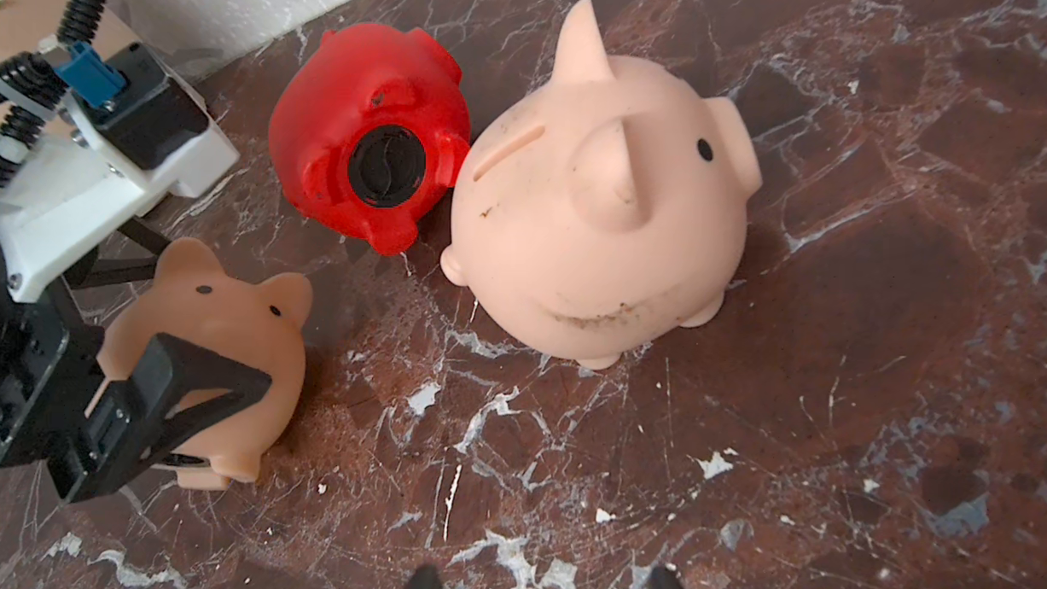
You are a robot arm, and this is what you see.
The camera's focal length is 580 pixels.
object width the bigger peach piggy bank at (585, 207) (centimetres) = 10
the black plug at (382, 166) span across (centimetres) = 4
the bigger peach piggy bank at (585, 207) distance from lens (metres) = 0.18
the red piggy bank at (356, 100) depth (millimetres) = 293
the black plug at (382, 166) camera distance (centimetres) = 32
